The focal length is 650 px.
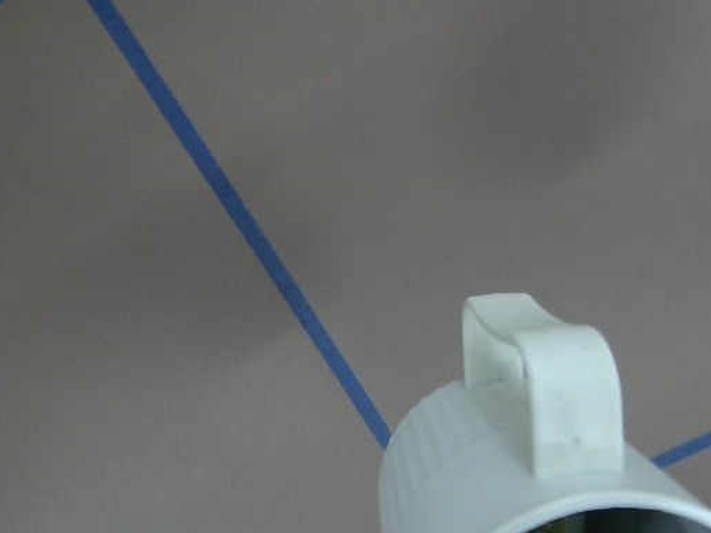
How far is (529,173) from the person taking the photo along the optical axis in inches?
12.90

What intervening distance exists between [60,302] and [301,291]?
0.427ft

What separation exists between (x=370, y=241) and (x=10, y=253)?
0.624 ft

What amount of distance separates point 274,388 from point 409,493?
0.219 m

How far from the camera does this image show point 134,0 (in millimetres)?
304

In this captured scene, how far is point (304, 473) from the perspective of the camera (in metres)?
0.382

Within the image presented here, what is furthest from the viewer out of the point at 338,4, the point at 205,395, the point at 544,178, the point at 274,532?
the point at 274,532

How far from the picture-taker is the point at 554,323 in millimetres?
161

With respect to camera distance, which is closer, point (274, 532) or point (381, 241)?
point (381, 241)

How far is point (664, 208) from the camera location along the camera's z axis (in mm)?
333

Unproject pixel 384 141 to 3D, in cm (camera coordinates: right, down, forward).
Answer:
(1.5, -6.2, 32.3)

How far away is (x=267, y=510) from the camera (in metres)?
0.390

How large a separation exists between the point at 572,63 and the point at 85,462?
0.345m

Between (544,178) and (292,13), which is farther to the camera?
(544,178)

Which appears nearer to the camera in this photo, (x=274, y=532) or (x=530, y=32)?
(x=530, y=32)

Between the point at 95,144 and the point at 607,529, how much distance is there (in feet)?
0.921

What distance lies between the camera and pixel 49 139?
32.3cm

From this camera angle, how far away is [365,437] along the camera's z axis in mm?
374

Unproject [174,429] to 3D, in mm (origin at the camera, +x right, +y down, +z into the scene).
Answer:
(-104, 94, 373)

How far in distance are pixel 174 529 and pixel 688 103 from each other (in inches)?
14.64

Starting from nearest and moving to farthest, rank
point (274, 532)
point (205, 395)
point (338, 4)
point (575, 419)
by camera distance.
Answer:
point (575, 419) → point (338, 4) → point (205, 395) → point (274, 532)

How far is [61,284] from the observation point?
34.6cm

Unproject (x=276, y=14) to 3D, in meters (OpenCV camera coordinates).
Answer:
(-0.037, -0.119, 0.305)
